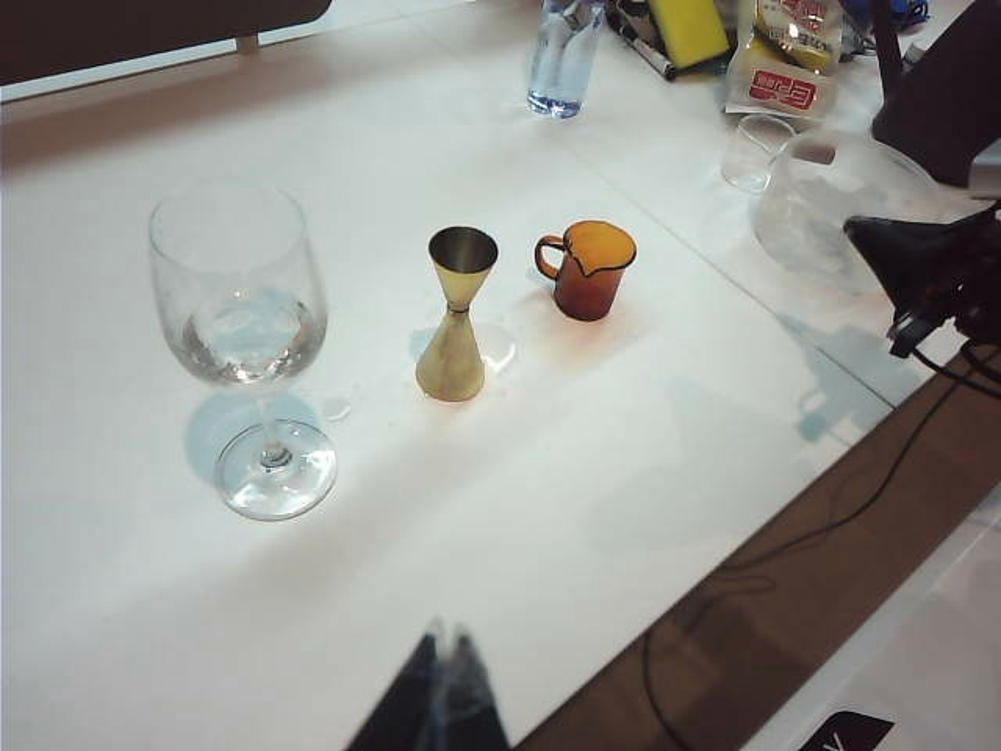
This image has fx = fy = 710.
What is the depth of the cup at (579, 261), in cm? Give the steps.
Actual span ≈ 7.5 cm
Endpoints: (558, 305), (600, 221)
Apparent span = sqrt((600 - 558)^2 + (305 - 221)^2) = 94 px
Distance = focal length * actual span / apparent span = 710 * 7.5 / 94 = 56.6 cm
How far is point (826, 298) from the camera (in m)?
0.652
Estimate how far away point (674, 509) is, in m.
0.487
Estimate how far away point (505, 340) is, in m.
0.561
